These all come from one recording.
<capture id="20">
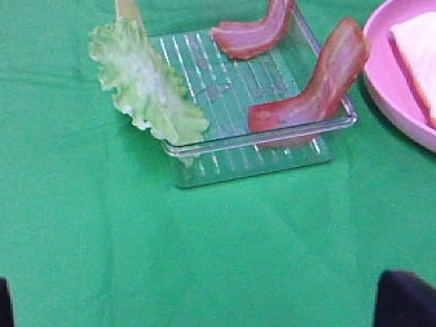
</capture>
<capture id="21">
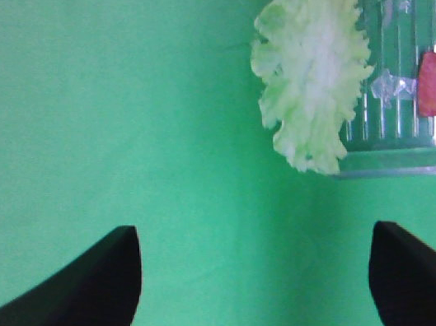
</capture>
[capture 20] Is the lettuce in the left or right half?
Left.

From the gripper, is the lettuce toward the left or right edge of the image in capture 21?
Right.

